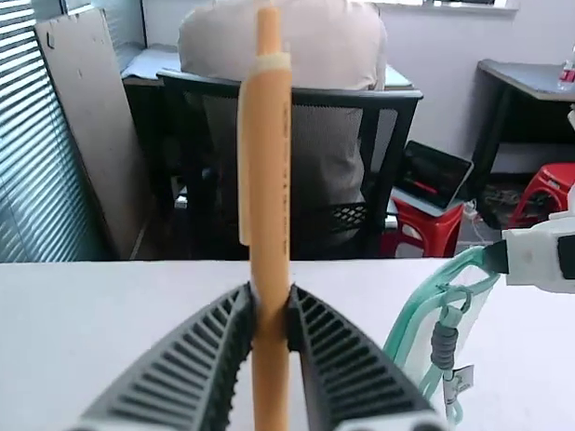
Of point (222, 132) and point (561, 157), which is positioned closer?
point (222, 132)

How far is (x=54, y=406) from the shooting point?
46.7 cm

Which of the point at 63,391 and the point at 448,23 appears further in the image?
the point at 448,23

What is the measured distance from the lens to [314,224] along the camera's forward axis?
96.4 cm

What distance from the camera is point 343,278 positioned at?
0.639 metres

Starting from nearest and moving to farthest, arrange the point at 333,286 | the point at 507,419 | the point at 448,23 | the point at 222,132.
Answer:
1. the point at 507,419
2. the point at 333,286
3. the point at 222,132
4. the point at 448,23

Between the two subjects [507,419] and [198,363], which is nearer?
[198,363]

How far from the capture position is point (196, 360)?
0.317ft

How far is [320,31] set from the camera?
0.817 m

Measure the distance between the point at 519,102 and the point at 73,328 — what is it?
247.1cm

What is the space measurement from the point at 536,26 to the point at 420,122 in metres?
0.798

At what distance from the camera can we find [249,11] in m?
0.818

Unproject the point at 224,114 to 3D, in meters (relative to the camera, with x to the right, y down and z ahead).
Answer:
(-0.129, -0.206, 0.862)

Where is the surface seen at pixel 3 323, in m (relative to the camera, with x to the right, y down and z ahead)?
(-0.393, 0.149, 0.580)

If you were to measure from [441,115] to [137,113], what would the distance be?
5.868ft

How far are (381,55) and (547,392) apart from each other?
69.3cm

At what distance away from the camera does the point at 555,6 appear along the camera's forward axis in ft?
7.614

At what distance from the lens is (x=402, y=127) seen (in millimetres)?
795

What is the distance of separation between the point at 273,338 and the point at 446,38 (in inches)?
103.54

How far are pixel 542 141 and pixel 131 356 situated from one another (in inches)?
103.22

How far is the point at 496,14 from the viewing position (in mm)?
2331

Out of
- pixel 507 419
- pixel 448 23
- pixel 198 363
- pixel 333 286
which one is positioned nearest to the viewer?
pixel 198 363

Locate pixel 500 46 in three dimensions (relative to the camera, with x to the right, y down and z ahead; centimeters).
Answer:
(121.3, -96.7, 240.8)
